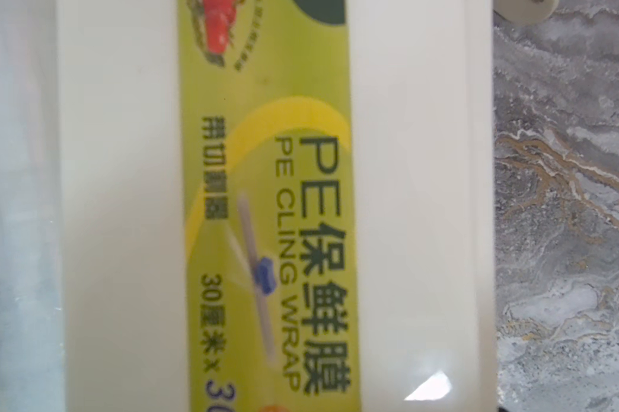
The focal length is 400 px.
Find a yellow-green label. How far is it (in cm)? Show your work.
Position in the image: (265, 82)
Edge pixels: (186, 214), (354, 209)
Apparent size = √((354 - 186)² + (214 - 209)²) = 168 px
Real size ≈ 3.0 cm
Depth = focal length × real size / apparent size = 400 × 3.0 / 168 = 7.1 cm
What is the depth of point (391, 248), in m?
0.072
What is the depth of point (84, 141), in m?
0.072
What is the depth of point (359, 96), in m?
0.072
